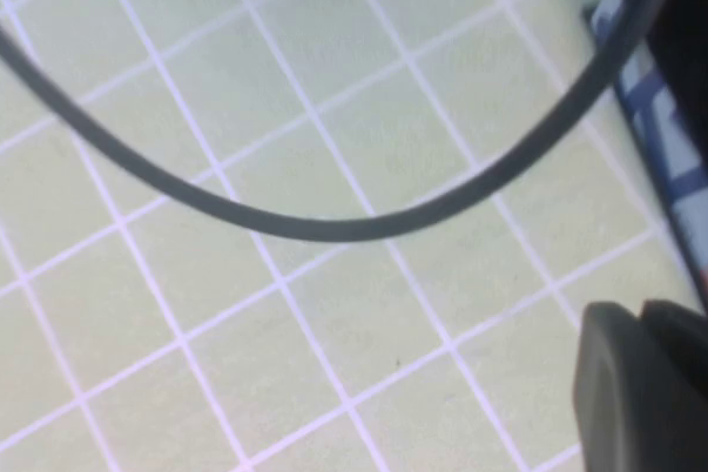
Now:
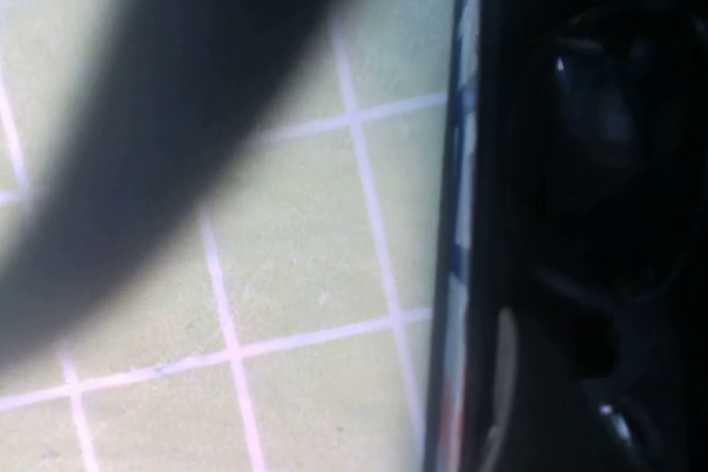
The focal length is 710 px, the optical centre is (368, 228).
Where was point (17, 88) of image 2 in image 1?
[354, 161]
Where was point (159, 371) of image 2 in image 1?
[503, 317]
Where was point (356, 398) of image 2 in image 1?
[647, 292]
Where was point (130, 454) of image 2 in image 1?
[503, 382]
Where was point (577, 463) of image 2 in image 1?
on the gripper
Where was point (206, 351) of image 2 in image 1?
[531, 293]
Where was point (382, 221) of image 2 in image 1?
[621, 167]
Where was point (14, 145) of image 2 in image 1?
[362, 197]
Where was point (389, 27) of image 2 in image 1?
[581, 44]
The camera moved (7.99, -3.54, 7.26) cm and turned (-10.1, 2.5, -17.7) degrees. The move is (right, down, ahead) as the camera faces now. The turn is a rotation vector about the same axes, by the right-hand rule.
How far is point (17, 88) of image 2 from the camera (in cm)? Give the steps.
In image 1: (354, 161)
Lens distortion: small
Corrected for the turn = (354, 161) rotated by (10.1, -2.5, 17.7) degrees = (364, 27)
Disparity in x = 364 − 17 = 347 px
Pixels from centre = 364 − 368 = -4 px
Depth = (focal length × move right − pixels from centre × move ahead) / disparity = (710 × 7.99 − (-4) × 7.26) / 347 = (5672.9 − (-29.04)) / 347 = 5701.94 / 347 = 16.4 cm
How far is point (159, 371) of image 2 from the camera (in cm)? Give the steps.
In image 1: (503, 317)
Lens distortion: small
Corrected for the turn = (503, 317) rotated by (10.1, -2.5, 17.7) degrees = (456, 225)
Disparity in x = 456 − 159 = 297 px
Pixels from centre = 456 − 368 = 88 px
Depth = (focal length × move right − pixels from centre × move ahead) / disparity = (710 × 7.99 − 88 × 7.26) / 297 = (5672.9 − 638.88) / 297 = 5034.02 / 297 = 16.9 cm
